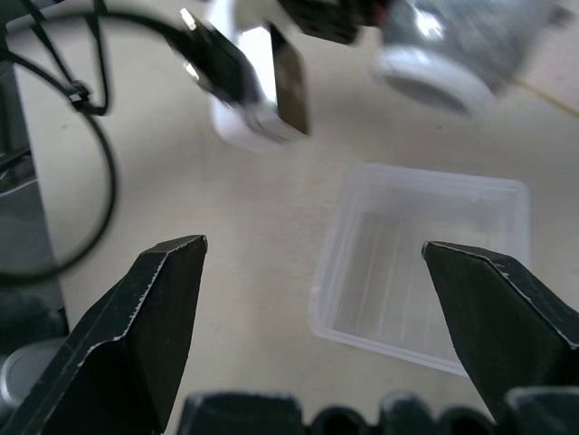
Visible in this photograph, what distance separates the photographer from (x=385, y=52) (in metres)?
0.128

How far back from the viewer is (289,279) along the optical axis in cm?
24.8

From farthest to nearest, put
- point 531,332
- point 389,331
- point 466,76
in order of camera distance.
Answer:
point 389,331 > point 466,76 > point 531,332

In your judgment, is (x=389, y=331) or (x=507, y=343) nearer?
(x=507, y=343)

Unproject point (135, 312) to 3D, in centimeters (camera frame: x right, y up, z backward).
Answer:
(-2.6, -1.6, -6.1)

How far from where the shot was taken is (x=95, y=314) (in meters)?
0.061

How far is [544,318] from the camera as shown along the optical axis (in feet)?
0.201

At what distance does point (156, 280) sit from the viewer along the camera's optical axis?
0.068 m

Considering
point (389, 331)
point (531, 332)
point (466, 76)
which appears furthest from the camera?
point (389, 331)

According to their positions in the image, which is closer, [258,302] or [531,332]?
[531,332]

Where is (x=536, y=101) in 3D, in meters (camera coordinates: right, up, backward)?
(0.203, 0.093, -0.284)

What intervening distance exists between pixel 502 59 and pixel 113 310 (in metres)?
0.131

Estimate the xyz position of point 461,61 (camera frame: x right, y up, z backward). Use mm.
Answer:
(57, 50, -115)

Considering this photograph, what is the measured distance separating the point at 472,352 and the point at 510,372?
1.1 centimetres

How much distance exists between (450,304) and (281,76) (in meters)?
0.101

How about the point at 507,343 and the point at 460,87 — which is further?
the point at 460,87

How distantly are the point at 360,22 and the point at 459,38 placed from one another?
56 mm

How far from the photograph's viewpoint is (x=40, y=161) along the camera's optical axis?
0.359 metres

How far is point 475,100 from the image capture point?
11.8 centimetres

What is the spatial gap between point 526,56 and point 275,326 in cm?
18.9

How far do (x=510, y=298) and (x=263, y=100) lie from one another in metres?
0.102

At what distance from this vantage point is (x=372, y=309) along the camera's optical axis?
0.226m

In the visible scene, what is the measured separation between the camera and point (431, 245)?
0.100 metres
